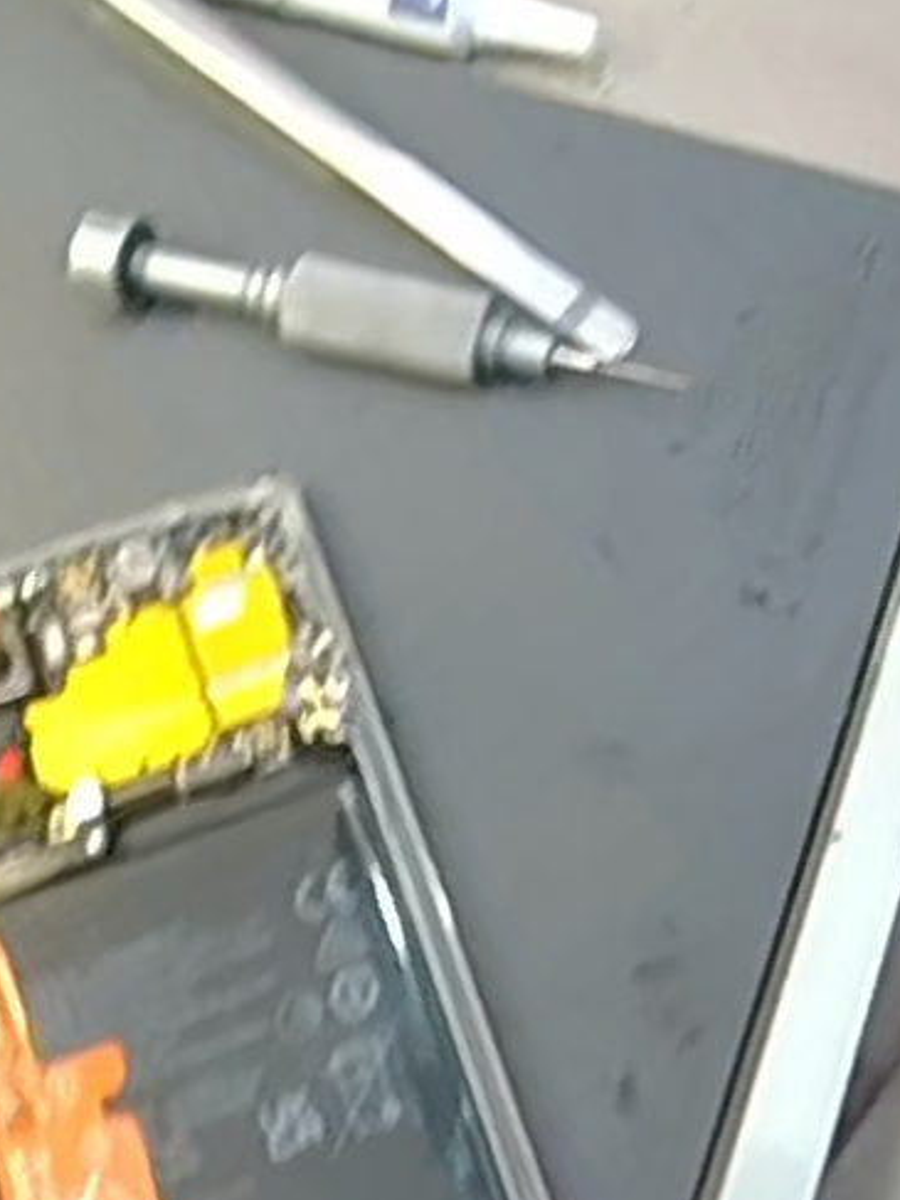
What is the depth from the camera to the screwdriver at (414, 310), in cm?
26.8
